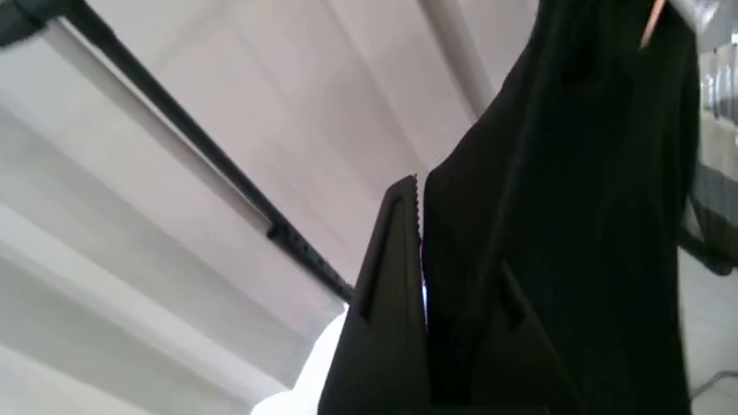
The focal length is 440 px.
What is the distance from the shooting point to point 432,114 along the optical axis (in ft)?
3.525

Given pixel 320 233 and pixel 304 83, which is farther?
pixel 320 233

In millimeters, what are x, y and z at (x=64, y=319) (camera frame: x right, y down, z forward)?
(-678, 251, 996)

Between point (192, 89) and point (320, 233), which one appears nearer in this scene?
point (192, 89)

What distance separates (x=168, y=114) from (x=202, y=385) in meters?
1.046

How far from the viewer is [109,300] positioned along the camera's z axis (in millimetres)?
1030

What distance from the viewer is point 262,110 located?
0.925 m

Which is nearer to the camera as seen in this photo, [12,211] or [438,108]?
[12,211]

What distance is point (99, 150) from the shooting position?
853mm

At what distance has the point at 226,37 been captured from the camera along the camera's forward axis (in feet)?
2.692

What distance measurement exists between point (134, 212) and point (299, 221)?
367 millimetres

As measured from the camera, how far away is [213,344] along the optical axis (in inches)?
48.78

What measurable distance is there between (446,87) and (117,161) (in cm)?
73.0

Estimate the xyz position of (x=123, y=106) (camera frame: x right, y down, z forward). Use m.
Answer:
(-0.458, -0.190, 0.832)

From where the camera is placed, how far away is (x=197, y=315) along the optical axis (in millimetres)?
1159

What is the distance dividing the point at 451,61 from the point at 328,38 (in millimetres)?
306

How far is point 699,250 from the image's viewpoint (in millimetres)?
1036

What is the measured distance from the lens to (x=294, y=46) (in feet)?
2.858

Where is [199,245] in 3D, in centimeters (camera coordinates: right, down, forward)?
(-40.1, 9.0, 105.5)

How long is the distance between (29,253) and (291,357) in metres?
0.718

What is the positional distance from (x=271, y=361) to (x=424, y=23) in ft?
3.410
